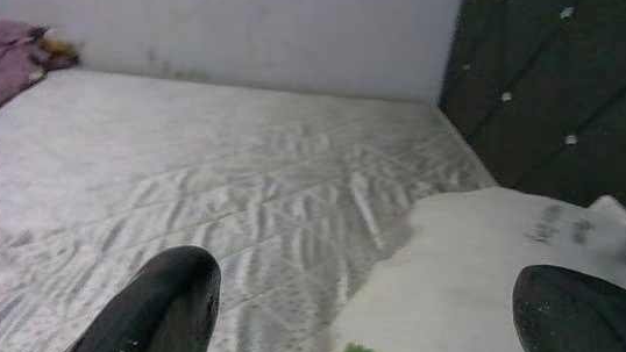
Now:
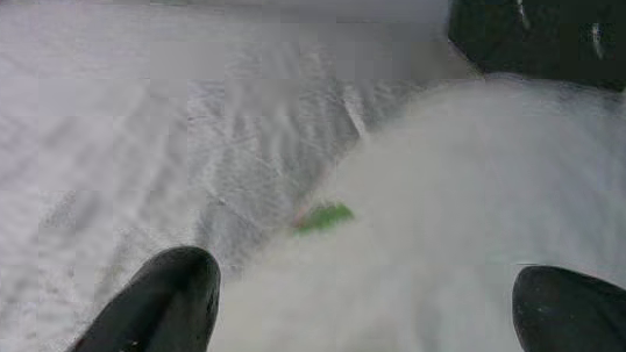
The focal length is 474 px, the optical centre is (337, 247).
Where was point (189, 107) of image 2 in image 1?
[216, 201]
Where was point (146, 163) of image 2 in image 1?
hidden
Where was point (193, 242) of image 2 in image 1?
[234, 347]
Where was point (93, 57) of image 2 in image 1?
[126, 146]
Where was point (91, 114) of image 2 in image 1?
[133, 212]
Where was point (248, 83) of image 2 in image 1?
[266, 171]
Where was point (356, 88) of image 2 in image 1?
[362, 174]
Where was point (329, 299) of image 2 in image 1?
out of view
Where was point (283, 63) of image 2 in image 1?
[295, 147]
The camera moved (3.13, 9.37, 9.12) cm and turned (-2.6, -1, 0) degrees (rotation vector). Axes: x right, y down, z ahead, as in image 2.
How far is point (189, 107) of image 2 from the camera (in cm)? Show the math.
Same point in image 1: (216, 201)
Lens distortion: small
Without the rotation = (216, 201) rotated by (2.6, 1, 0) degrees = (224, 179)
Shift in y = 179 - 107 = 72 px
Pixels from centre = 179 - 247 = -68 px
Depth = (focal length * move down - pixels from centre * move ahead) / shift = (474 * 9.37 - (-68) * 9.12) / 72 = (4441.38 - (-620.16)) / 72 = 5061.54 / 72 = 70.3 cm
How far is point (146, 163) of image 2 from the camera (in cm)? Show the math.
Same point in image 1: hidden, so can't triangulate
Estimated depth ~ 55.8 cm
